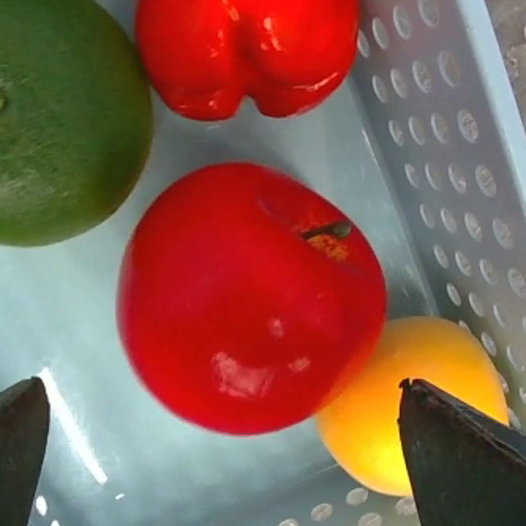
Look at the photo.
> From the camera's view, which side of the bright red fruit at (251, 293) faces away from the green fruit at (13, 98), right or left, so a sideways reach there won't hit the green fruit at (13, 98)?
right
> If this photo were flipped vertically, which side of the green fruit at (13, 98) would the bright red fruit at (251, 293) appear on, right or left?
right
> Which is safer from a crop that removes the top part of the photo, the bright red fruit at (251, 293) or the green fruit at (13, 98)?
the bright red fruit
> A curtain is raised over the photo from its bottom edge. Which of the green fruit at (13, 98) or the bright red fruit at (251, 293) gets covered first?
the bright red fruit
